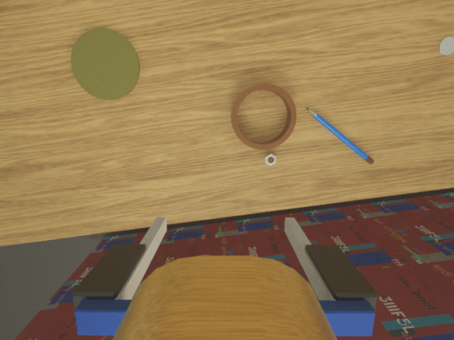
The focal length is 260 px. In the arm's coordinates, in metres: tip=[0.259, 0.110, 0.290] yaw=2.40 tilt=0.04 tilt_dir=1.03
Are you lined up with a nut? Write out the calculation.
Nut: pixel (271, 162)
Going straight down, the gripper lands at: (224, 152)
Offset right in the picture ≈ 0.071 m
Offset up in the picture ≈ -0.014 m
Picture right, in the arm's axes = (cos(yaw), sin(yaw)) = (cos(2.40), sin(2.40)) = (-0.737, 0.675)
Picture up, in the arm's axes = (-sin(yaw), cos(yaw)) = (-0.675, -0.737)
Move = offset right × picture right + offset up × picture up = 0.071 × (-0.737, 0.675) + (-0.014) × (-0.675, -0.737) = (-0.043, 0.058) m
New position = tip + move = (0.259, 0.110) + (-0.043, 0.058) = (0.216, 0.168) m
Length of the move = √((-0.043)² + 0.058²) = 0.072 m
Lined up (within 0.02 m)? 0.072 ≥ 0.02, so no
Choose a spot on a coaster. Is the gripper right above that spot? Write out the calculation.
Coaster: pixel (105, 64)
Going straight down, the gripper lands at: (224, 152)
Offset right in the picture ≈ -0.166 m
Offset up in the picture ≈ 0.127 m
Picture right, in the arm's axes = (cos(yaw), sin(yaw)) = (cos(2.40), sin(2.40)) = (-0.737, 0.675)
Picture up, in the arm's axes = (-sin(yaw), cos(yaw)) = (-0.675, -0.737)
Move = offset right × picture right + offset up × picture up = -0.166 × (-0.737, 0.675) + 0.127 × (-0.675, -0.737) = (0.037, -0.206) m
New position = tip + move = (0.259, 0.110) + (0.037, -0.206) = (0.296, -0.096) m
Length of the move = √(0.037² + (-0.206)²) = 0.209 m
Lined up (within 0.02 m)? 0.209 ≥ 0.02, so no
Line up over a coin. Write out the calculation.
Coin: pixel (447, 46)
Going straight down, the gripper lands at: (224, 152)
Offset right in the picture ≈ 0.310 m
Offset up in the picture ≈ 0.152 m
Picture right, in the arm's axes = (cos(yaw), sin(yaw)) = (cos(2.40), sin(2.40)) = (-0.737, 0.675)
Picture up, in the arm's axes = (-sin(yaw), cos(yaw)) = (-0.675, -0.737)
Move = offset right × picture right + offset up × picture up = 0.310 × (-0.737, 0.675) + 0.152 × (-0.675, -0.737) = (-0.331, 0.097) m
New position = tip + move = (0.259, 0.110) + (-0.331, 0.097) = (-0.072, 0.207) m
Length of the move = √((-0.331)² + 0.097²) = 0.345 m
Already lined up (within 0.02 m)? 0.345 ≥ 0.02, so no
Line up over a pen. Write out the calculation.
Pen: pixel (341, 137)
Going straight down, the gripper lands at: (224, 152)
Offset right in the picture ≈ 0.173 m
Offset up in the picture ≈ 0.026 m
Picture right, in the arm's axes = (cos(yaw), sin(yaw)) = (cos(2.40), sin(2.40)) = (-0.737, 0.675)
Picture up, in the arm's axes = (-sin(yaw), cos(yaw)) = (-0.675, -0.737)
Move = offset right × picture right + offset up × picture up = 0.173 × (-0.737, 0.675) + 0.026 × (-0.675, -0.737) = (-0.145, 0.098) m
New position = tip + move = (0.259, 0.110) + (-0.145, 0.098) = (0.114, 0.208) m
Length of the move = √((-0.145)² + 0.098²) = 0.175 m
Already lined up (within 0.02 m)? 0.175 ≥ 0.02, so no
